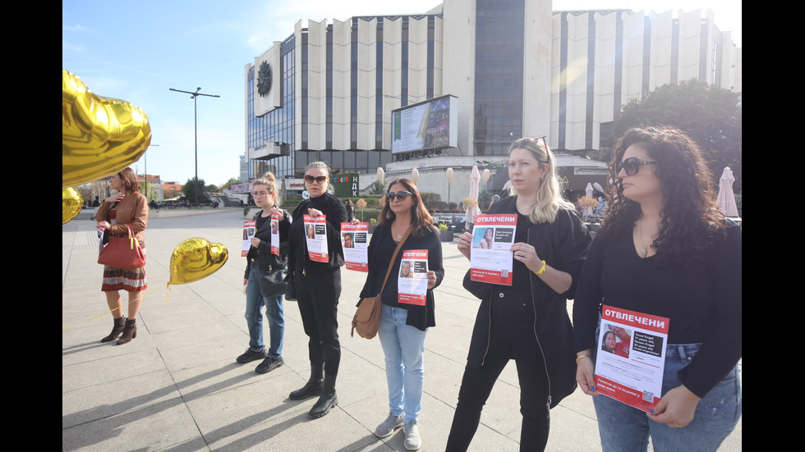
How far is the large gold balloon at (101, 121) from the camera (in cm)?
135.4
